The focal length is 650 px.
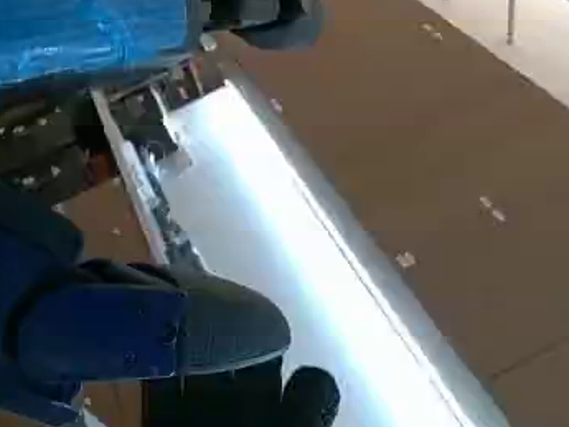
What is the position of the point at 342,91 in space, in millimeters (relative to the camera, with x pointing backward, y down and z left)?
(-2547, -477, -219)

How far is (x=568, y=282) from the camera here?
6.119 feet

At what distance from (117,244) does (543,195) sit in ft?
4.51

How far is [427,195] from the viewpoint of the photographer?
7.058ft

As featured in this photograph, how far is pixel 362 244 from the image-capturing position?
215.0 centimetres

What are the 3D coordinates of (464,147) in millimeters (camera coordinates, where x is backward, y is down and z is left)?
(-2238, -223, -591)

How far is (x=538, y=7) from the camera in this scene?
2.99 metres

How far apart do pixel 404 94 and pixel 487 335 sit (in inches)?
39.14

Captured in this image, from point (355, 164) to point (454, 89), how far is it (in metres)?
0.47

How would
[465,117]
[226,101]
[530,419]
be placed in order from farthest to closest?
[226,101], [465,117], [530,419]

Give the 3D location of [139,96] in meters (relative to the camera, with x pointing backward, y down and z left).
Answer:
(-3.011, -0.559, 0.692)

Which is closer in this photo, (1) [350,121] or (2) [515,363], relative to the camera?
(2) [515,363]

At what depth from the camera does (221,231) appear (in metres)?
2.54

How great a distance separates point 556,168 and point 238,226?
1116 millimetres

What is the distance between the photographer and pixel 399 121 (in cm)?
237.5

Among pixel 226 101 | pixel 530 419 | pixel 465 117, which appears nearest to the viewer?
pixel 530 419

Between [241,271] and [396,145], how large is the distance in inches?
27.98

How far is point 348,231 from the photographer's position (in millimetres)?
2207

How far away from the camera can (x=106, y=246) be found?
7.287 feet

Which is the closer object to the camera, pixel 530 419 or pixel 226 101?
pixel 530 419

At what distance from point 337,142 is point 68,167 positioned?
3.543 ft

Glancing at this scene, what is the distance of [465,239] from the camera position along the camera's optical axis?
2.02 metres

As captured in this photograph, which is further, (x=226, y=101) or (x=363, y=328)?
(x=226, y=101)
